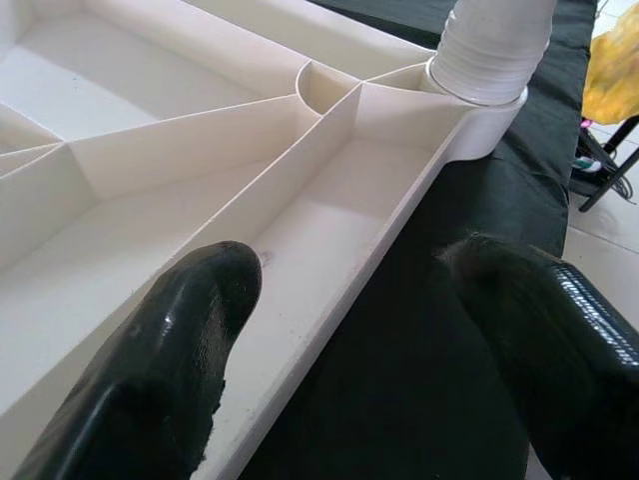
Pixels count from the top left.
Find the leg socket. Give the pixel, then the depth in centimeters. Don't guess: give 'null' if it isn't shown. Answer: (483, 132), 24.8 cm
